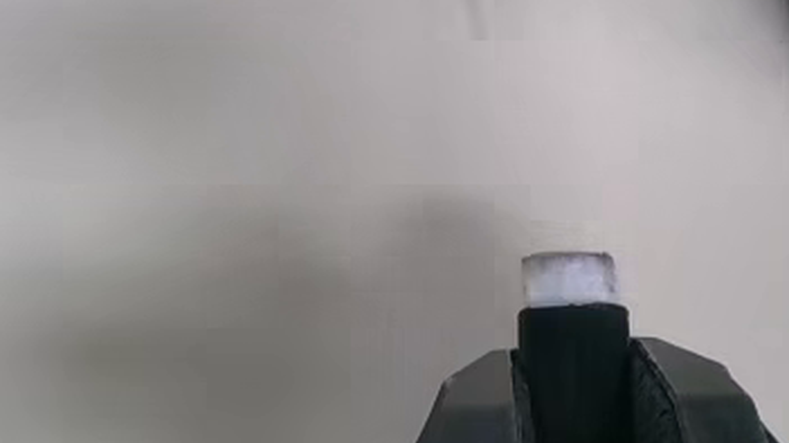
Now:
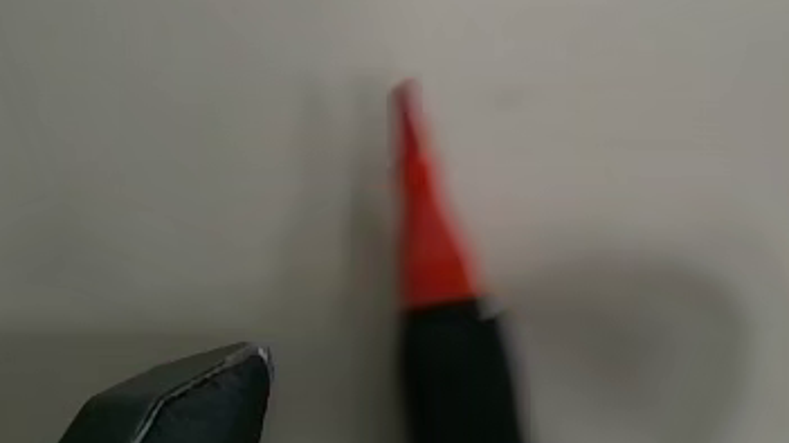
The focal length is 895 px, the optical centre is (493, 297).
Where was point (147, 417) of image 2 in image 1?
on the gripper
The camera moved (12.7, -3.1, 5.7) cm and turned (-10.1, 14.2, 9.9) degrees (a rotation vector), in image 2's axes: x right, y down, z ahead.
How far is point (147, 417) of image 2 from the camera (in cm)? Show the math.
In image 1: it moves with the camera, so can't triangulate
Depth ~ 7.1 cm
